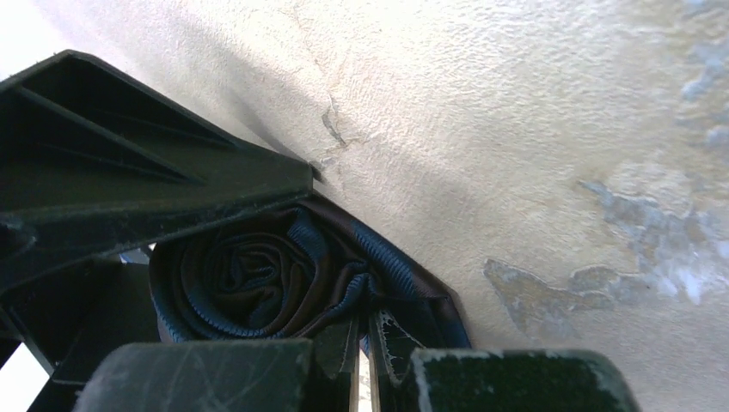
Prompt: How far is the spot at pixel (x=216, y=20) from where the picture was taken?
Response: Estimated at 12.4 centimetres.

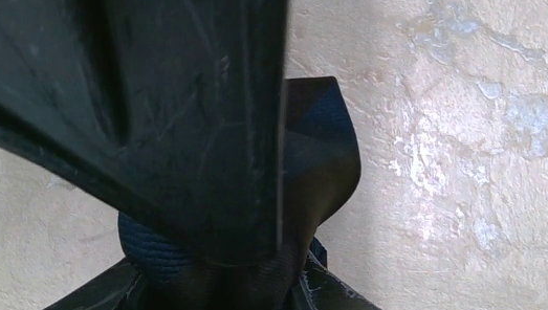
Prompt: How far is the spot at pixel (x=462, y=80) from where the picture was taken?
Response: Estimated at 17.3 centimetres.

